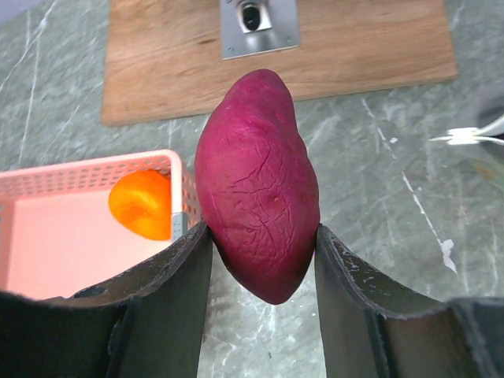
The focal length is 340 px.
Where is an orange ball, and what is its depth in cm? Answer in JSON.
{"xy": [140, 196], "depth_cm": 33.7}
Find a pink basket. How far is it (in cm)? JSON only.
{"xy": [31, 218], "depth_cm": 44.4}
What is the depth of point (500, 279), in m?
0.330
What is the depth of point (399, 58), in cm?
38.6
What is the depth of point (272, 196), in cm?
12.7
